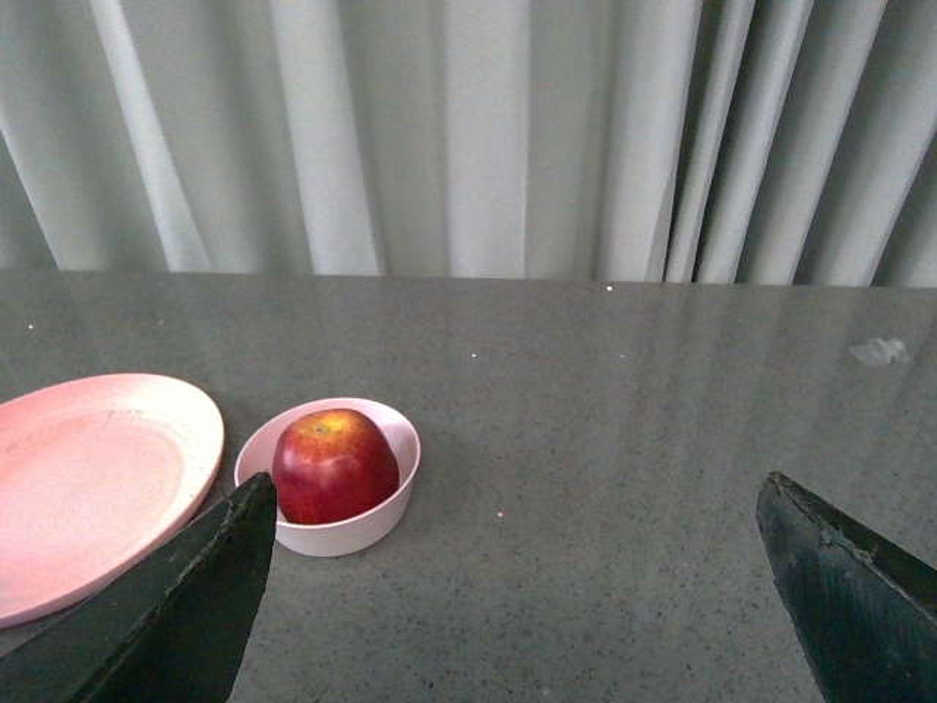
The gap between the jaw tips and the bowl at column 340, row 538 is about 0.277 metres.
